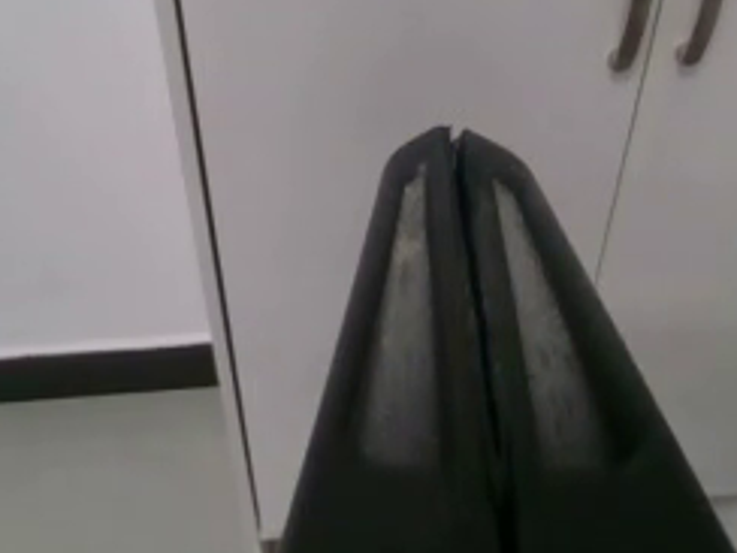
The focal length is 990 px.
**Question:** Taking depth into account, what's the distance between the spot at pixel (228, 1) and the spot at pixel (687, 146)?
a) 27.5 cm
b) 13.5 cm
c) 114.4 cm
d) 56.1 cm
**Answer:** a)

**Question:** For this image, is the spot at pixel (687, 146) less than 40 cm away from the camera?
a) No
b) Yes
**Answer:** a)

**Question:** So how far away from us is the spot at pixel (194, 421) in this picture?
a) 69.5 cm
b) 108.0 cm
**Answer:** b)

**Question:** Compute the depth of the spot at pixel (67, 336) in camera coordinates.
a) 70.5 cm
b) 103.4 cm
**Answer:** b)

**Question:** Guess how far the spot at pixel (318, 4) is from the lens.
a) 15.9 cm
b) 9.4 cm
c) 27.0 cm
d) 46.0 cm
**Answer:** d)

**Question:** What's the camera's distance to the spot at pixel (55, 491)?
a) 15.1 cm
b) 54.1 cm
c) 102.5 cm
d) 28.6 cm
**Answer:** c)

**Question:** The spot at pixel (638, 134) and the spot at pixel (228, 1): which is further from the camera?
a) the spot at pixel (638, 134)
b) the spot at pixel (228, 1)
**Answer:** a)

